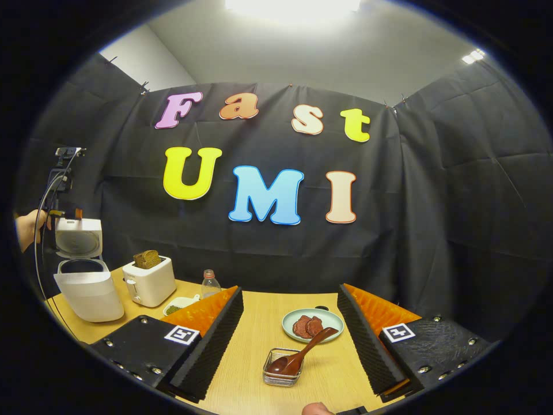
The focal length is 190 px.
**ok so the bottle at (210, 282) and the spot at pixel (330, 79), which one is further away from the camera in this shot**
The spot at pixel (330, 79) is the farther one.

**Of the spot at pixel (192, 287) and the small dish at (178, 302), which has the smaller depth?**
The small dish at (178, 302) is nearer the lens.

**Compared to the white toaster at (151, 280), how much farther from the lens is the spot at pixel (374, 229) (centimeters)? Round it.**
The spot at pixel (374, 229) is 40 cm farther back.

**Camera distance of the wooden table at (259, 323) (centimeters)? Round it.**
Around 50 cm.

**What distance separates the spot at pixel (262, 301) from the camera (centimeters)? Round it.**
Around 65 cm.

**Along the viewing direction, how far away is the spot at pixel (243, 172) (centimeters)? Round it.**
Somewhere near 90 cm.

